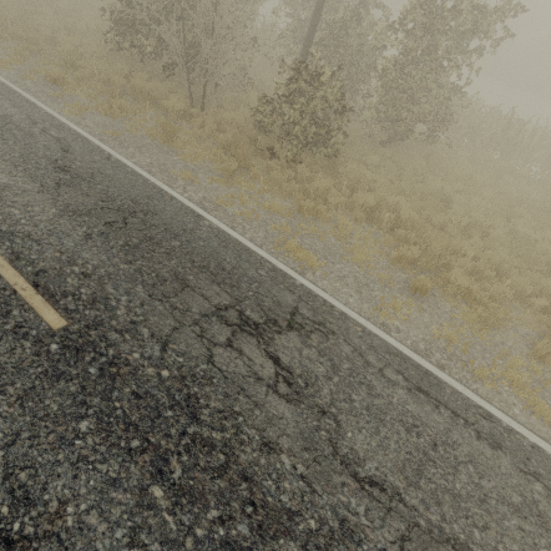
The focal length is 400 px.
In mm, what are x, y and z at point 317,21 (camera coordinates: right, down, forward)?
(1215, -7604, 12168)

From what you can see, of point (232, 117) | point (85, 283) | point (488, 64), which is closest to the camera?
point (85, 283)

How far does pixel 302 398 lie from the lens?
498 cm

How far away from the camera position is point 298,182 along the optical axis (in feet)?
35.0

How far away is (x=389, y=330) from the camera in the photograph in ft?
22.2

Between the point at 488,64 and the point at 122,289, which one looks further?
the point at 488,64

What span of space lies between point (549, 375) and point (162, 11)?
13782 mm

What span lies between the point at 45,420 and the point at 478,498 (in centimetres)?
479

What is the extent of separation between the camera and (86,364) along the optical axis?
4517 mm

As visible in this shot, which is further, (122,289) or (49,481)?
(122,289)

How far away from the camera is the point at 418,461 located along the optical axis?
474 centimetres

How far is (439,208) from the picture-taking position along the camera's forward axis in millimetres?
11267

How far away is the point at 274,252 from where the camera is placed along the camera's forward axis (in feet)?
25.3

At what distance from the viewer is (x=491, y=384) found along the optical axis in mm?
6346

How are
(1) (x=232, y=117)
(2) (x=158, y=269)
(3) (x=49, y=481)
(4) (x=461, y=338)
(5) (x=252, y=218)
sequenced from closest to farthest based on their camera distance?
(3) (x=49, y=481) → (2) (x=158, y=269) → (4) (x=461, y=338) → (5) (x=252, y=218) → (1) (x=232, y=117)

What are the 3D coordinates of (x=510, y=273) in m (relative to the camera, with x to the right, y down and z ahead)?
(5.37, -0.04, 9.45)

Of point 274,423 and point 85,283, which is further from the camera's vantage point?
point 85,283

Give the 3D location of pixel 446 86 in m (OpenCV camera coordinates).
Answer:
(5.15, -5.72, 12.46)

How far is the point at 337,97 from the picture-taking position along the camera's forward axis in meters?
10.5

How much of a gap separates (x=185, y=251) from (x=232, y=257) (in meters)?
0.83

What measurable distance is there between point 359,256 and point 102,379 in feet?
17.8

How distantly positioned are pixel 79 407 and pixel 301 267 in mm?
4467

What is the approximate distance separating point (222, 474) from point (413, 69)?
39.8 ft
